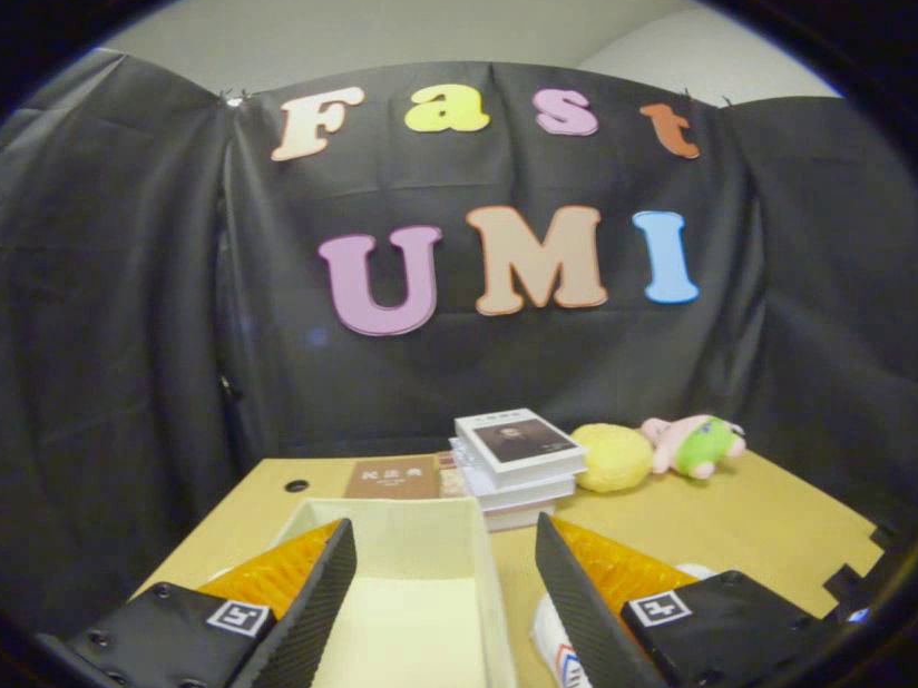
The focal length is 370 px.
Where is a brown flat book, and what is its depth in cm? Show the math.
Position in the image: (392, 479)
Opposite edges: (350, 479), (441, 475)
Span in the image = sqrt((441 - 350)^2 + (479 - 475)^2) = 91 px
Actual span: about 17.8 cm
Distance = focal length * actual span / span in the image = 370 * 17.8 / 91 = 72.4 cm
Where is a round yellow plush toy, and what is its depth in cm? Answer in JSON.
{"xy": [612, 456], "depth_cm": 58.7}
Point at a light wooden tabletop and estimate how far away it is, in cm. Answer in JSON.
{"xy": [729, 523], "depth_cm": 42.2}
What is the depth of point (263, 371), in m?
0.966
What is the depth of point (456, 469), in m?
0.689
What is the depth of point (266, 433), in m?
0.996
